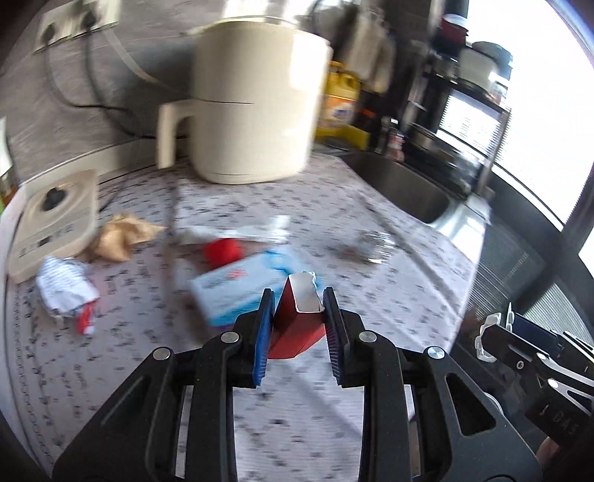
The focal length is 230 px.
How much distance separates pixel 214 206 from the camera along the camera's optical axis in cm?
30.2

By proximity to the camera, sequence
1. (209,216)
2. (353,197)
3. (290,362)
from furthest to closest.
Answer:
1. (353,197)
2. (209,216)
3. (290,362)

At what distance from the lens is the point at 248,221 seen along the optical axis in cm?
29.5

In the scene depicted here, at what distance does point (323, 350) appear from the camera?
179 mm

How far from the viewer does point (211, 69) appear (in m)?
0.23

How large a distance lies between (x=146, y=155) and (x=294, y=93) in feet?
1.07

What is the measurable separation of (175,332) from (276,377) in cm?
9.2

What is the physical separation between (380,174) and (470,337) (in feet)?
1.86

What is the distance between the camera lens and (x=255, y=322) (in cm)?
9.1

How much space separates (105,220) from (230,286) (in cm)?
23.0

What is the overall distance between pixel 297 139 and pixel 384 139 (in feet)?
1.40

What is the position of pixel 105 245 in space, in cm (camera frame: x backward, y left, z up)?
(-16.8, 19.0, -0.8)

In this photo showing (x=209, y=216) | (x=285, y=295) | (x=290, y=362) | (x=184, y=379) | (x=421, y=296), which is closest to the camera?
(x=184, y=379)

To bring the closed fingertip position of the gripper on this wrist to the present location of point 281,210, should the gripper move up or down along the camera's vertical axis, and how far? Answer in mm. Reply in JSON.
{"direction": "up", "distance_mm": 73}

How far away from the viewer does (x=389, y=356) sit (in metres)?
0.07

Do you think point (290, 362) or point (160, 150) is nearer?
point (290, 362)

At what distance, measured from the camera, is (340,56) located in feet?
1.65

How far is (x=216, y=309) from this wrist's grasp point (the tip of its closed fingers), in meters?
0.07

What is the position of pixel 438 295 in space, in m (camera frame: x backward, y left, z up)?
(-0.247, -0.182, -0.075)

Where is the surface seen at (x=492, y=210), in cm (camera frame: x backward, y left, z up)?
(-59.9, -70.9, 10.0)

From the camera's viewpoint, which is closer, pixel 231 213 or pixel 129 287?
pixel 129 287

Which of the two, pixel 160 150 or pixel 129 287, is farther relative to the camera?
pixel 160 150

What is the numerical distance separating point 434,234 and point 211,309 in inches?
14.31

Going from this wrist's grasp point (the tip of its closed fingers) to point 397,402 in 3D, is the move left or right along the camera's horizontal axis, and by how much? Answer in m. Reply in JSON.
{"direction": "right", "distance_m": 0.028}

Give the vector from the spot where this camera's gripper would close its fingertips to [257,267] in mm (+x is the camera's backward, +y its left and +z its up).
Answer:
(-76, 36, 7)

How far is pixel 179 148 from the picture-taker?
15.32 inches

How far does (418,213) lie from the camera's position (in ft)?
2.05
